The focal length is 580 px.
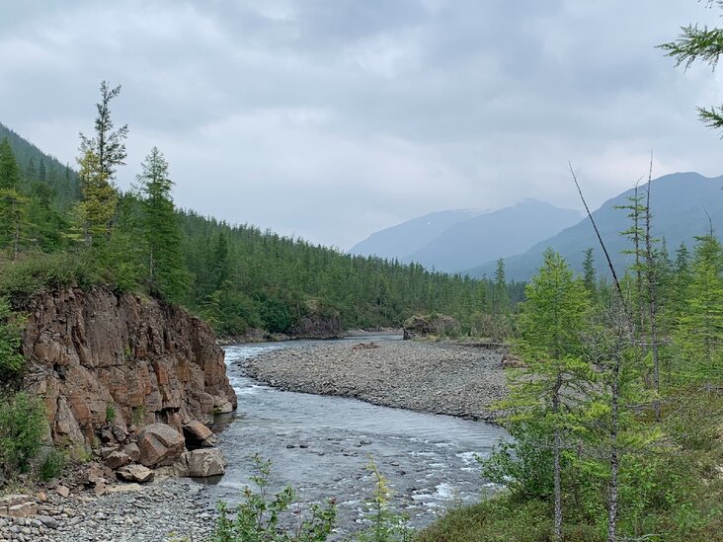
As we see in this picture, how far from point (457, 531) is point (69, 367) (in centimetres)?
2089

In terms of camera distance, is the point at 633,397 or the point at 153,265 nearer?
the point at 633,397

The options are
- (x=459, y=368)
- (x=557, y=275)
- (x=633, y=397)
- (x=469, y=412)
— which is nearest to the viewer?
(x=633, y=397)

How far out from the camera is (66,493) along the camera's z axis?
24.2 m

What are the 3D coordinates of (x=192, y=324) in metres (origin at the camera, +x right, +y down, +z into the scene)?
(-13.13, 4.28, 46.26)

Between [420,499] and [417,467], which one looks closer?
[420,499]

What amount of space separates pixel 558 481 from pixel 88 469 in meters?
20.9

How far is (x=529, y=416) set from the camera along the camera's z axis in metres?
15.8

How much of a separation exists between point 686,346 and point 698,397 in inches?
526

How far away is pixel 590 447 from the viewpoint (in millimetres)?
12877

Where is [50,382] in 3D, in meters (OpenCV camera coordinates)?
(-14.34, 5.26, 27.85)

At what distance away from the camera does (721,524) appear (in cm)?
1653

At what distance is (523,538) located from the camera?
16602 millimetres

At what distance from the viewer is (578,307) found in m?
16.0

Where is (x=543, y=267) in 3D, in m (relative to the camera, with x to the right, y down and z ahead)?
(5.50, -0.09, 16.93)

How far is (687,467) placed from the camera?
2145 centimetres

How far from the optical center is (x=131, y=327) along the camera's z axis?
1455 inches

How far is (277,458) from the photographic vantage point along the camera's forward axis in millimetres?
32731

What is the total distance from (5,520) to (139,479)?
668 cm

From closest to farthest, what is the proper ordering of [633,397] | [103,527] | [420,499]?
1. [633,397]
2. [103,527]
3. [420,499]

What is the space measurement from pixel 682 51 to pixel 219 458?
27.2 metres

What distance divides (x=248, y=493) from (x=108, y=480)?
21.4m

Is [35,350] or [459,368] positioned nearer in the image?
[35,350]
